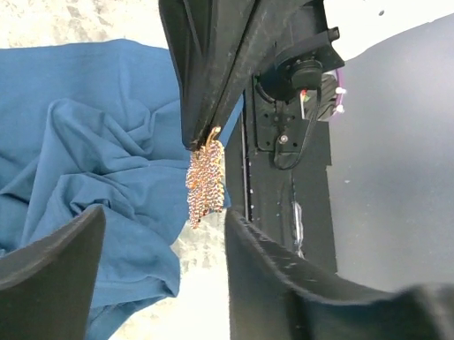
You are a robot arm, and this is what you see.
In this image, the gold brooch seen at [205, 175] sits on the gripper's right.
Distance from the fingertips to the blue garment seen at [18, 139]: 13.4 in.
The gold brooch seen at [205, 175] appears at a camera distance of 6.1 in.
